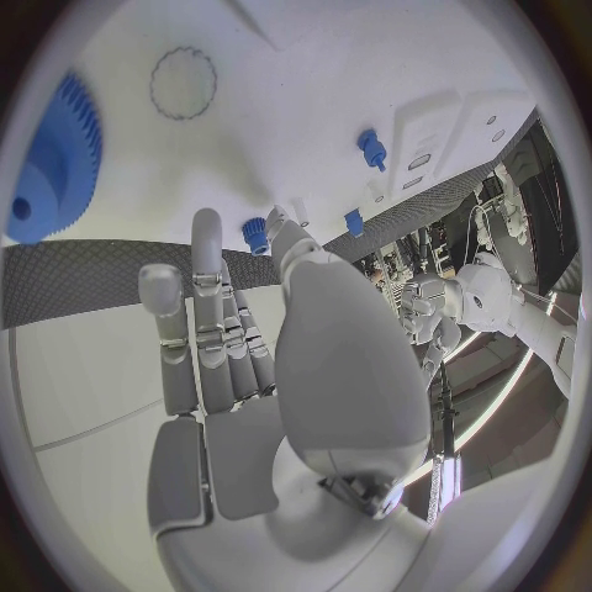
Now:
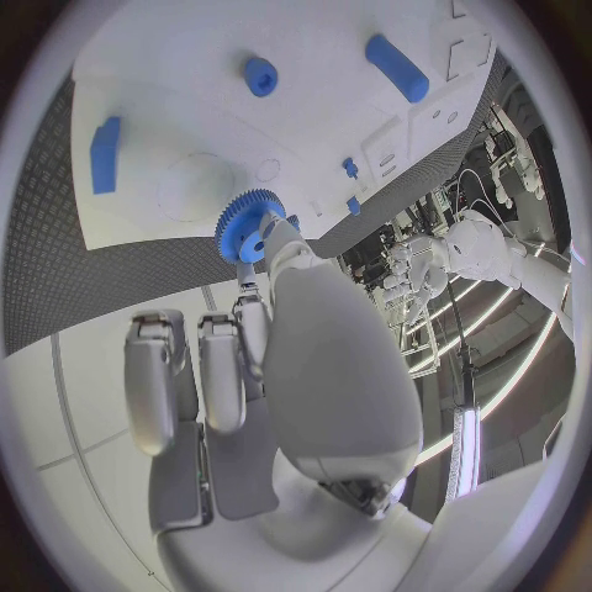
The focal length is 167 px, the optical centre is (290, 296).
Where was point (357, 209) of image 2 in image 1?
[359, 227]
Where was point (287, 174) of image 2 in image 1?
[247, 112]
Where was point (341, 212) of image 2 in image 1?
[333, 229]
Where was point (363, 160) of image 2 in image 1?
[390, 148]
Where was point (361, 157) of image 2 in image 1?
[391, 139]
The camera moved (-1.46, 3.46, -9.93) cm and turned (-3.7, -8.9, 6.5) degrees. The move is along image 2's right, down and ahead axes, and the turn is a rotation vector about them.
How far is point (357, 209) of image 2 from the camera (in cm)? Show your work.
Same point in image 1: (359, 227)
Lens distortion: too large to triangulate
Depth by eye: about 26.5 cm
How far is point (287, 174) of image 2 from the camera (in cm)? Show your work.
Same point in image 1: (247, 112)
Lens distortion: too large to triangulate
Depth by eye: about 15.1 cm
